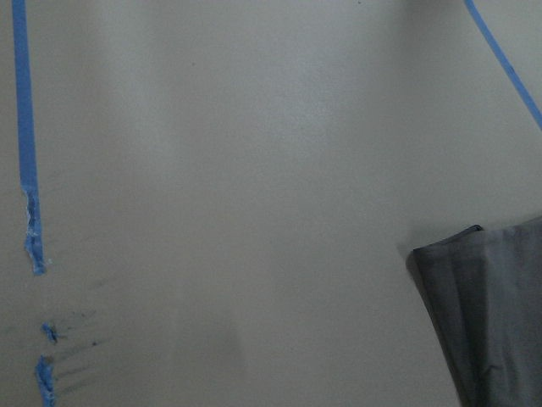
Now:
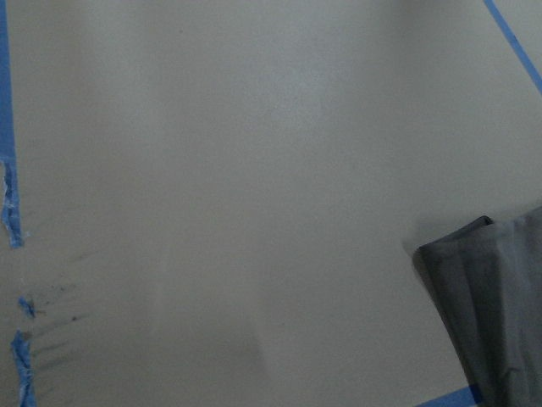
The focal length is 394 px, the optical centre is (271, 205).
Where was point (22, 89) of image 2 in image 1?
[43, 120]
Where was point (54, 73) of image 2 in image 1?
[74, 105]
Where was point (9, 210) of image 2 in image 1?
[32, 238]
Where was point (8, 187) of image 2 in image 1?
[31, 216]
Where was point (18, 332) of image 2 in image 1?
[41, 357]
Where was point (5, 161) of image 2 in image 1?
[28, 191]
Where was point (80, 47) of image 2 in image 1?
[98, 80]
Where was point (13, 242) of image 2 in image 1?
[36, 269]
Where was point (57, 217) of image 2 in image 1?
[77, 244]
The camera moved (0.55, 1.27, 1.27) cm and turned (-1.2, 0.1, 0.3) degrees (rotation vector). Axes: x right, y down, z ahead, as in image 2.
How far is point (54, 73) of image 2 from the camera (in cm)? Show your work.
In image 1: (74, 105)
Lens distortion: small
With the camera's turn undone = (74, 105) rotated by (1.2, -0.1, -0.3) degrees = (71, 97)
Disparity in y = 97 - 73 = 24 px
Pixels from centre = 97 - 205 = -108 px
Depth = (focal length * move down - pixels from centre * move ahead) / disparity = (394 * 1.27 - (-108) * 1.27) / 24 = (500.38 - (-137.16)) / 24 = 637.54 / 24 = 26.6 cm
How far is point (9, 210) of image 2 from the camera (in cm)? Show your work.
In image 1: (32, 238)
Lens distortion: small
With the camera's turn undone = (32, 238) rotated by (1.2, -0.1, -0.3) degrees = (32, 231)
Disparity in x = 32 - 9 = 23 px
Pixels from centre = 32 - 271 = -239 px
Depth = (focal length * move right - pixels from centre * move ahead) / disparity = (394 * 0.55 - (-239) * 1.27) / 23 = (216.7 - (-303.53)) / 23 = 520.23 / 23 = 22.6 cm
